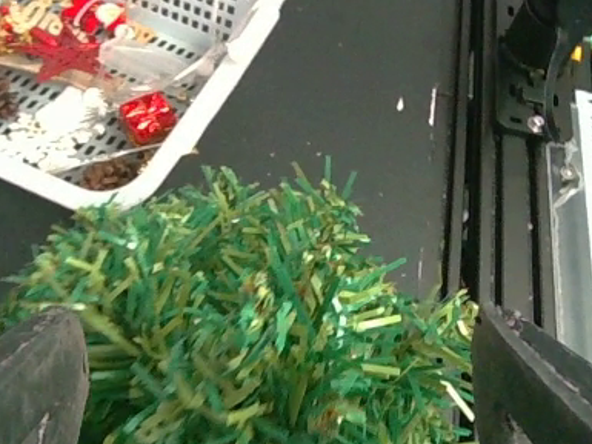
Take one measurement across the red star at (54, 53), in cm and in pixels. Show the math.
True size ≈ 5.8 cm
Edges: (29, 56), (98, 50)
Apparent size = √((98 − 29)² + (56 − 50)²) = 69 px
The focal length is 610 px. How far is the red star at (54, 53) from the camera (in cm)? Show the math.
Distance = focal length × true size ÷ apparent size = 610 × 5.8 ÷ 69 = 51.3 cm
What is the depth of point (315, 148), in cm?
50.6
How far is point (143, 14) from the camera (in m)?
0.555
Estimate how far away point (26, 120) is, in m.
0.476
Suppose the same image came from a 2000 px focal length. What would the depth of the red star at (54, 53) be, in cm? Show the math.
Distance = focal length × true size ÷ apparent size = 2000 × 5.8 ÷ 69 = 168.1 cm
